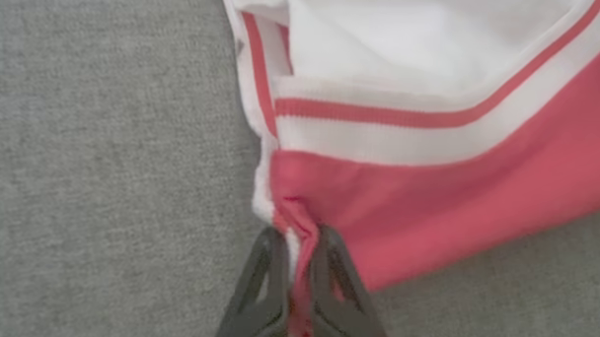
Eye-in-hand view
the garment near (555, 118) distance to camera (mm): 149
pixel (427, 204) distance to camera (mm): 122
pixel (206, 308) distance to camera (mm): 114
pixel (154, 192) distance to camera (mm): 119
